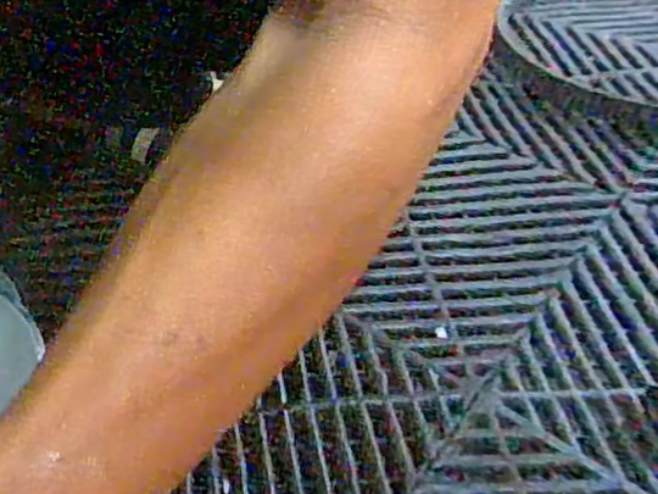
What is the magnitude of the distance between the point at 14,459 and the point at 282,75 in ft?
0.452

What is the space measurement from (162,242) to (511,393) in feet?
0.906

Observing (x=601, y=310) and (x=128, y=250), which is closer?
(x=128, y=250)

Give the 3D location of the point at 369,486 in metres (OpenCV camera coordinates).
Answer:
(0.014, 0.116, 0.381)

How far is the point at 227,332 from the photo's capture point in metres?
0.205

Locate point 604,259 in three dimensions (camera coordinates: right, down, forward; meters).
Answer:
(0.158, 0.004, 0.504)

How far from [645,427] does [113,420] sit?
30.9 centimetres

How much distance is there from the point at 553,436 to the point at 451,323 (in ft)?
0.251

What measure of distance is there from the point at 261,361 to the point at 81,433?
0.056 m

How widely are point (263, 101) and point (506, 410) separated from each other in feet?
0.856

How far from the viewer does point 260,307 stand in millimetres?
207

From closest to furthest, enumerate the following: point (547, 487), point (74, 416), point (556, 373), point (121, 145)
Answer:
point (74, 416), point (121, 145), point (547, 487), point (556, 373)

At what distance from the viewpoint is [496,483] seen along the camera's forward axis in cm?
39.6

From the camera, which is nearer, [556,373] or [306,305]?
[306,305]

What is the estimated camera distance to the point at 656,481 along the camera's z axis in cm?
40.7

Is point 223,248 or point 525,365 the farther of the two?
point 525,365

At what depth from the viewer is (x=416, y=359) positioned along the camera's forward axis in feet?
1.430

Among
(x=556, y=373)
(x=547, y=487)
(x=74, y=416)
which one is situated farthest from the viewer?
(x=556, y=373)

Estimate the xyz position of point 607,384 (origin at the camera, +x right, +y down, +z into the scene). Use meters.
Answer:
(0.136, 0.070, 0.440)

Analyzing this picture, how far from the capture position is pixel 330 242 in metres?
0.211

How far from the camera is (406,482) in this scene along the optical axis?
1.258ft

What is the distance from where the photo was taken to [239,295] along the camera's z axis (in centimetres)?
20.5

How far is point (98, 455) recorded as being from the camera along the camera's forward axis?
19.8 centimetres
